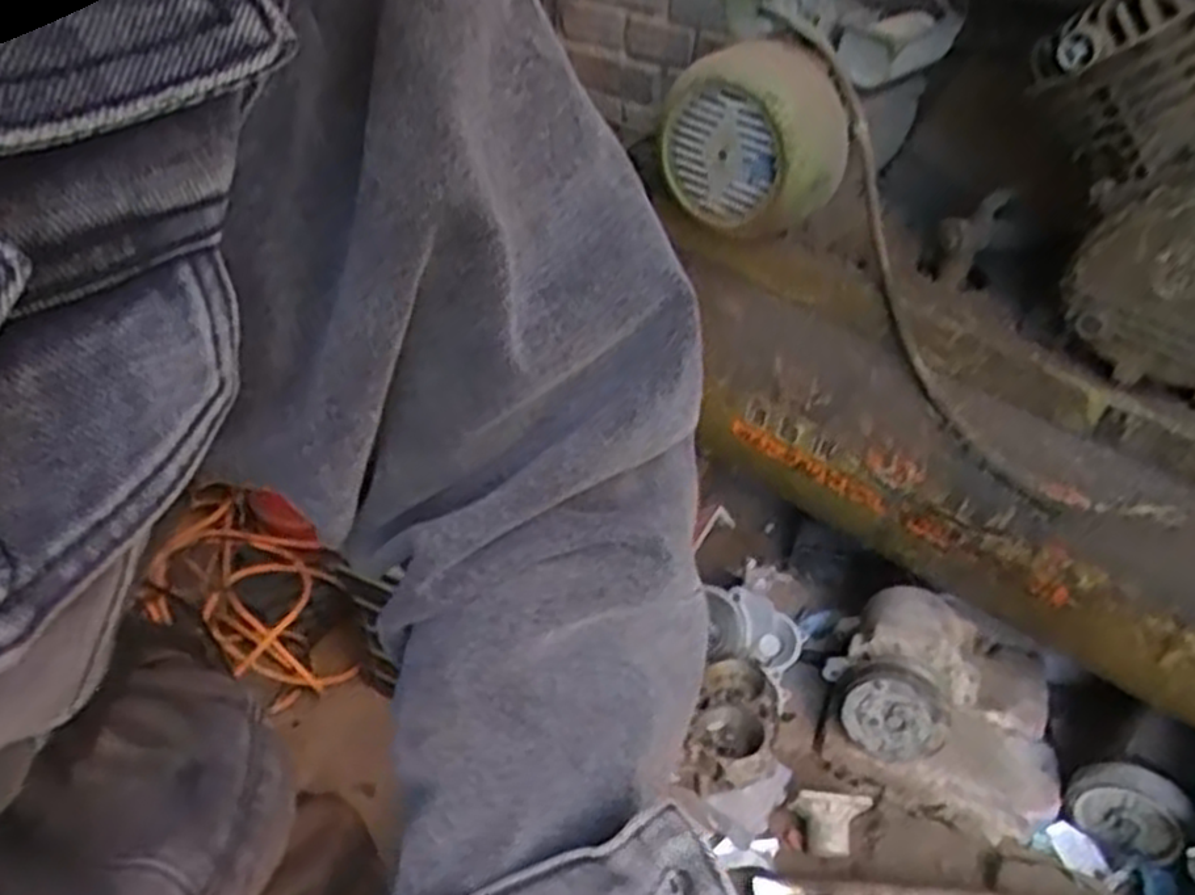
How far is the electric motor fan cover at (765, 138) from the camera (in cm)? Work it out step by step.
Endpoints: (754, 39), (754, 238)
True span ≈ 17.0 cm
Span in the image = 238 - 39 = 199 px
Focal length ≈ 1000 px
Distance = focal length * true span / span in the image = 1000 * 17.0 / 199 = 85.4 cm
